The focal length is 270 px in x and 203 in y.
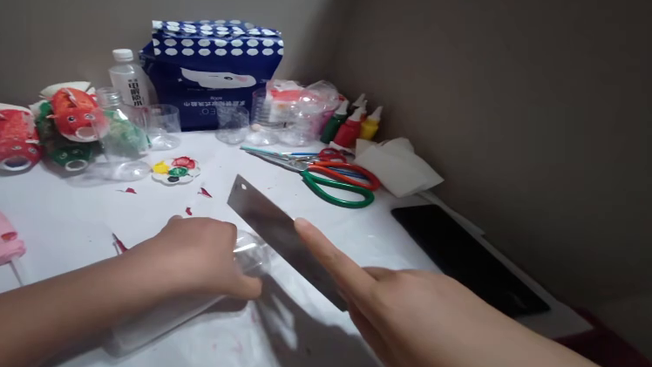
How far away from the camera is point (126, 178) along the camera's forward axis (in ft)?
1.194

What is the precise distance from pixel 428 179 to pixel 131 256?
0.423m

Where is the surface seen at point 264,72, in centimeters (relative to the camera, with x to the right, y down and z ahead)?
(-9.3, -24.6, 42.5)

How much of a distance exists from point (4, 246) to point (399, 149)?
1.818 ft

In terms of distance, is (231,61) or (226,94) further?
(226,94)

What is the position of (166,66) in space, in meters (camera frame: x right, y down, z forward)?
(-0.271, -0.276, 0.396)

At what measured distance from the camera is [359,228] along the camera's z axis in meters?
0.425

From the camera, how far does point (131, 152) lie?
1.242ft

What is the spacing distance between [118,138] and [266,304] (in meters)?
0.369

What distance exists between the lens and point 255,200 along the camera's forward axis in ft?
0.911

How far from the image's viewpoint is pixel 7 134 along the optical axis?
0.936ft

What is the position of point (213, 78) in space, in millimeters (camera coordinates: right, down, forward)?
(-187, -247, 425)

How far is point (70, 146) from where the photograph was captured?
31.3cm

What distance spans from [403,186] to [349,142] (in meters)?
0.136

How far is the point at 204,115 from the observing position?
1.578 feet

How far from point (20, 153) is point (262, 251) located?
402mm

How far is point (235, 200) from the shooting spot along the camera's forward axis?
0.299 m

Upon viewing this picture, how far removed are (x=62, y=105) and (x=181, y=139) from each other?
0.215m

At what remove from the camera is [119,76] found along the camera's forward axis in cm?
37.4
